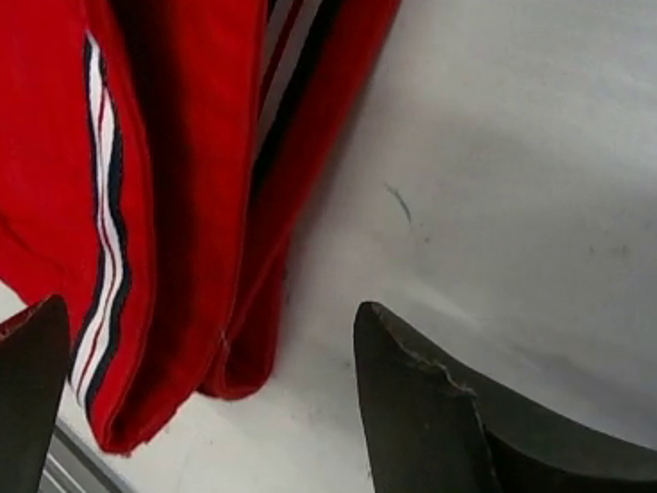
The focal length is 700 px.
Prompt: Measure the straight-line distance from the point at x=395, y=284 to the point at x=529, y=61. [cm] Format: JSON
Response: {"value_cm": 6.0}

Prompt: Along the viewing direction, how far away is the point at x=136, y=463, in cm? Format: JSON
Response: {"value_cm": 28.8}

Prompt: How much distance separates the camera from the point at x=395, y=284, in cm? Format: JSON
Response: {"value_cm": 17.0}

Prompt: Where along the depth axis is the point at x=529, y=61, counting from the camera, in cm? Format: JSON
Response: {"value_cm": 13.3}

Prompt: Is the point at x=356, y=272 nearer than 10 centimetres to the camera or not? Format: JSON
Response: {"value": false}

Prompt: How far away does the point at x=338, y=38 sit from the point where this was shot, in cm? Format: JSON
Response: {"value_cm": 14.9}

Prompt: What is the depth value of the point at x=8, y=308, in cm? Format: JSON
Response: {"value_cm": 32.0}

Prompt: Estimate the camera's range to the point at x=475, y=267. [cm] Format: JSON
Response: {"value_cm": 15.5}

